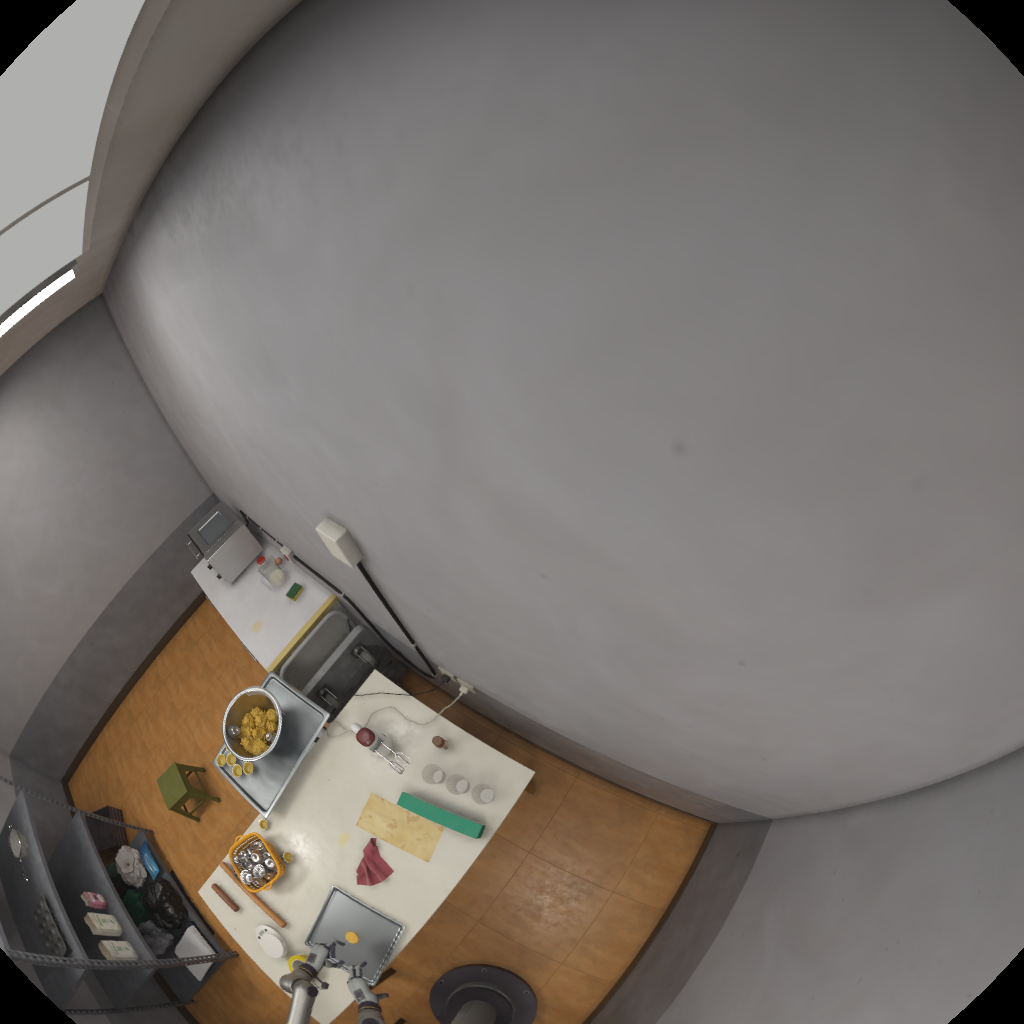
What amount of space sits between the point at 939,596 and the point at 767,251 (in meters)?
0.35

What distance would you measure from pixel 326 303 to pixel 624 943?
2612 mm

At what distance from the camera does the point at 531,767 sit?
1889 mm

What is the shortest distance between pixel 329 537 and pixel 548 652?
2.025 ft

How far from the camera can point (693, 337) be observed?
0.25 metres

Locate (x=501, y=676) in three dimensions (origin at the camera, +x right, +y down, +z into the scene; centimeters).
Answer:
(-3.2, 50.4, 117.2)

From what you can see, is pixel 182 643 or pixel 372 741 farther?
pixel 182 643

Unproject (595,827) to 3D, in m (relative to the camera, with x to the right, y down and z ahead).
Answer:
(0.429, 1.622, 1.612)

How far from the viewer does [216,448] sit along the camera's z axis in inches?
57.50

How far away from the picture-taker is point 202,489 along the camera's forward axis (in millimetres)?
2638

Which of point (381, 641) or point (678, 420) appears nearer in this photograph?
point (678, 420)

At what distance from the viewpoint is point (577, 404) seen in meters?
0.35

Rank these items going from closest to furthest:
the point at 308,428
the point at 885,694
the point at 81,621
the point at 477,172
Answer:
the point at 477,172 → the point at 885,694 → the point at 308,428 → the point at 81,621

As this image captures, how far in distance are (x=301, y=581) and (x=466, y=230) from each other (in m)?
2.20

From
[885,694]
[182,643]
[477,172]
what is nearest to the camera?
[477,172]

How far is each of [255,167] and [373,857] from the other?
6.119 feet

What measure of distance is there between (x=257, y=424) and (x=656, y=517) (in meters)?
0.97

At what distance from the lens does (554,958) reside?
1.10m

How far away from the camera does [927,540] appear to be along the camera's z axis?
213 millimetres

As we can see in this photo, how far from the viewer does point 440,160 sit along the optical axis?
9.29 inches

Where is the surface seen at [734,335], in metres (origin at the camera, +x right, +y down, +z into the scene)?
(0.152, -0.121, 0.230)

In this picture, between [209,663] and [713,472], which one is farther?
[209,663]

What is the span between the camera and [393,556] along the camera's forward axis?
0.93m
